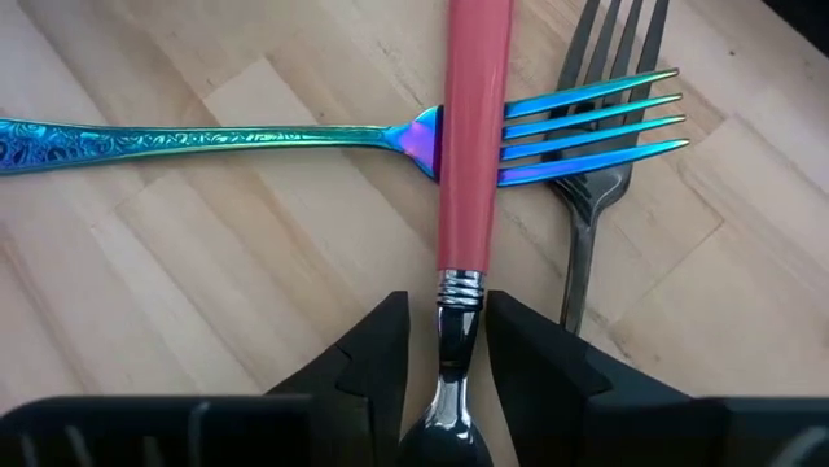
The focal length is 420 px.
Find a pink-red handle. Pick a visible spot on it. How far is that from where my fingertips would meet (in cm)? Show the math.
Where the fingertips would meet: at (452, 307), depth: about 10.9 cm
Pink-red handle: at (479, 110), depth: about 9.5 cm
Ahead = object depth - fingertip depth = 9.5 - 10.9 = -1.4 cm
Right of the fingertips: about 0.5 cm
Down from the fingertips: about -4.7 cm
Straight-line distance = sqrt(ahead^2 + right^2 + down^2) = sqrt((-1.4)^2 + 0.5^2 + (-4.7)^2) = 4.9 cm
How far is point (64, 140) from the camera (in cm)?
10.4
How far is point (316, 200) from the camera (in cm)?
10.5
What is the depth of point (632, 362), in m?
0.099
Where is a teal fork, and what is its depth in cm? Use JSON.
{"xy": [42, 147], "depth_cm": 10.4}
